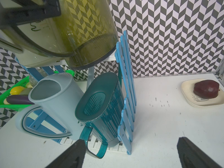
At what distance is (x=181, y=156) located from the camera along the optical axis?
2.89 inches

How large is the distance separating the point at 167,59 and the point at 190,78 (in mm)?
158

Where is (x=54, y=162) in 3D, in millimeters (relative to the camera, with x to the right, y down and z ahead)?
(-41, 52, 70)

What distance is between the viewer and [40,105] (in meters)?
0.242

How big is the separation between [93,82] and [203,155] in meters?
0.264

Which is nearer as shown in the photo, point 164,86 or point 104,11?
point 104,11

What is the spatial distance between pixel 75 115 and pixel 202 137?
0.404m

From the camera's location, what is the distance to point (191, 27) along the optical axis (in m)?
0.377

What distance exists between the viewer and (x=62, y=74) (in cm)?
28.0

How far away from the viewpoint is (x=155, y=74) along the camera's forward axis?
0.559 meters

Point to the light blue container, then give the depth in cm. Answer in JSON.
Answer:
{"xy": [59, 98], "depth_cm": 23.8}

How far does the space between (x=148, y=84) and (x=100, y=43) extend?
1.332ft

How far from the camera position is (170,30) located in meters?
0.404

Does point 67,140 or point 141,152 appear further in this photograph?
point 67,140

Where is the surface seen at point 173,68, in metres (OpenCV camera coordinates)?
(0.355, -0.082, 0.510)

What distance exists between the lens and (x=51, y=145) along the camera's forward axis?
397 millimetres

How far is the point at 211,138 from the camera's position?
0.894ft

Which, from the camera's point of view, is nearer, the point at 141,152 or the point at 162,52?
the point at 141,152
